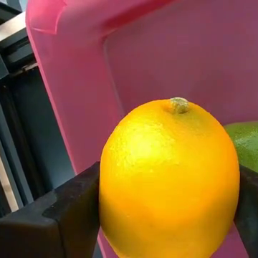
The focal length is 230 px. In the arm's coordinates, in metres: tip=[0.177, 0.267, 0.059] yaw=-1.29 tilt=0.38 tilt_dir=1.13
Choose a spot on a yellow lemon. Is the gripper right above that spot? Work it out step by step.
Yellow lemon: pixel (170, 179)
Spot straight below the gripper: (166, 171)
Error right in the picture ≈ 0.008 m
Error up in the picture ≈ 0.007 m, ignoring height (the point only appears below the landing spot because of the viewpoint)
Picture right, in the arm's axes = (cos(yaw), sin(yaw)) = (cos(-1.29), sin(-1.29)) = (0.277, -0.961)
Picture up, in the arm's axes = (-sin(yaw), cos(yaw)) = (0.961, 0.277)
Move = error right × picture right + error up × picture up = 0.008 × (0.277, -0.961) + 0.007 × (0.961, 0.277) = (0.009, -0.006) m
Target = tip + move = (0.177, 0.267) + (0.009, -0.006) = (0.186, 0.261) m
Distance to move = √(0.009² + (-0.006)²) = 0.011 m
Lined up (within 0.02 m)? 0.011 < 0.02, so yes
